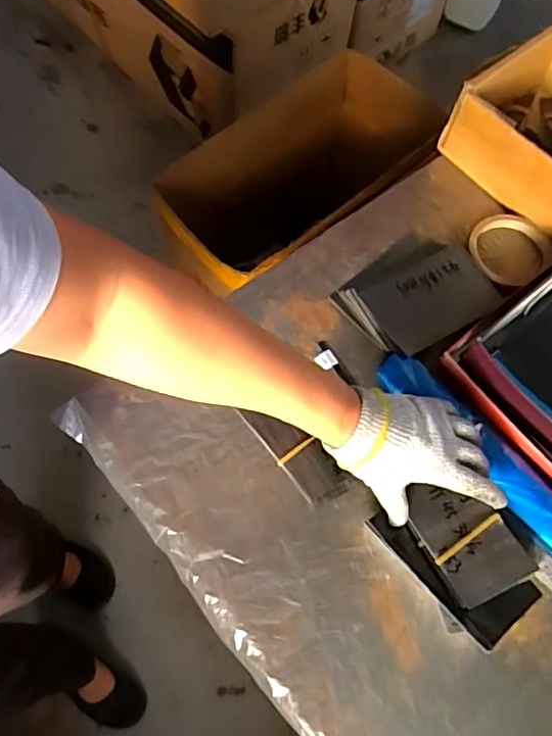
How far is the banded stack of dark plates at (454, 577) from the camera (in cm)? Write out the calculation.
Edges: (411, 491), (523, 617)
Physical size ≈ 14.8 cm
Apparent size = √((523 - 411)² + (617 - 491)²) = 169 px
Focal length ≈ 570 px
Depth = focal length × physical size / apparent size = 570 × 14.8 / 169 = 49.9 cm
